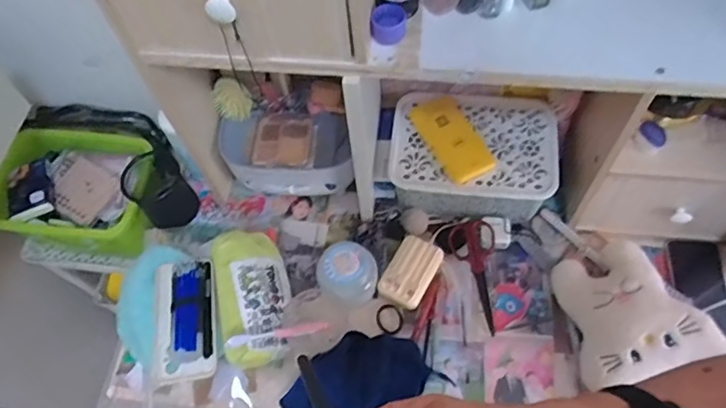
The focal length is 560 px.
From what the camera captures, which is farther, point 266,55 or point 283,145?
point 283,145

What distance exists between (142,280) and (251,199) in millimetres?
193

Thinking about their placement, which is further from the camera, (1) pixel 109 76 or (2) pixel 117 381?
(1) pixel 109 76

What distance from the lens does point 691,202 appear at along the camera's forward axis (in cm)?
69.0

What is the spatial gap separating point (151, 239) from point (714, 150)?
74.2 centimetres

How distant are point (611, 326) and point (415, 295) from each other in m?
0.240

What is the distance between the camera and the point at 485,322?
0.741m

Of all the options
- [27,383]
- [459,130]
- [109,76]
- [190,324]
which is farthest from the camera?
[27,383]

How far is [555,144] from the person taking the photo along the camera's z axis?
0.749 metres

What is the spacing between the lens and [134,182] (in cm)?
84.2

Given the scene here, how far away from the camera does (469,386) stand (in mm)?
712

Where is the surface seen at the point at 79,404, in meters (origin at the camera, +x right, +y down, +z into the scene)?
(-0.593, 0.420, 1.170)

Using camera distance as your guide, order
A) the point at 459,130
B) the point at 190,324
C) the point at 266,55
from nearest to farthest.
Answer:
the point at 266,55 < the point at 190,324 < the point at 459,130

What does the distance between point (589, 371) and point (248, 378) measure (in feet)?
1.394

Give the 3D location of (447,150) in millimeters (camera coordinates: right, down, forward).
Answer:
(113, -72, 748)

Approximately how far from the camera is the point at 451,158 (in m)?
0.744

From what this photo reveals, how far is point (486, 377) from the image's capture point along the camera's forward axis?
716 mm

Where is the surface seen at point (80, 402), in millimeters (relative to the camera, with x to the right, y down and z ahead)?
(-592, 417, 1174)

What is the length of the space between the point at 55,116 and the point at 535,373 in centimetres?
81.7

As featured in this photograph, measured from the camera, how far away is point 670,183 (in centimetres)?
66.8

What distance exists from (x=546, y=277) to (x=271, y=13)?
484mm

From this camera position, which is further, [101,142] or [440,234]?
[101,142]

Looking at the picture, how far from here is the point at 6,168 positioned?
876 millimetres
